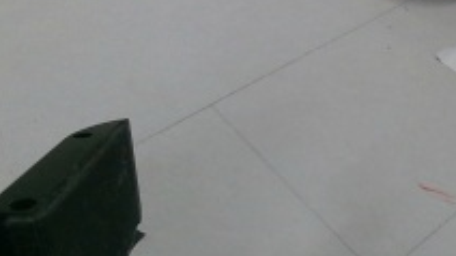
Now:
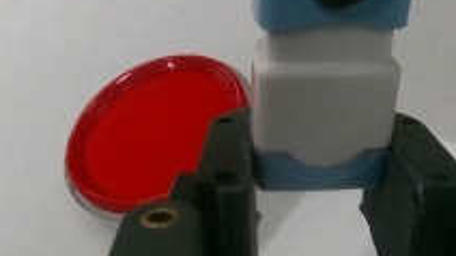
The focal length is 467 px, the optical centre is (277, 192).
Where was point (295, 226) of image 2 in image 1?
out of view
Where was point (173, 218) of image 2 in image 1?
on the gripper
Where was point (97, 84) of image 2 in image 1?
out of view
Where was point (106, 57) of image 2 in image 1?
out of view
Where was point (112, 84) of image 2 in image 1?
out of view
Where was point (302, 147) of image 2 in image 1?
out of view
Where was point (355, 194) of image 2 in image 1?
out of view
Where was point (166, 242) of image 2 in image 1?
on the gripper
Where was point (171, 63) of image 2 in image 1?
out of view
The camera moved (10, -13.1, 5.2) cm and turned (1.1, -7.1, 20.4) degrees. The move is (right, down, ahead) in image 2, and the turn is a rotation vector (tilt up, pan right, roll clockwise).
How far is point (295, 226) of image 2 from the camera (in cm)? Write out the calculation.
In image 1: out of view, so can't triangulate
Depth: about 15.8 cm
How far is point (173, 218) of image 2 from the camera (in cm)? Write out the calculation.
In image 1: it moves with the camera, so can't triangulate
Depth: about 7.8 cm
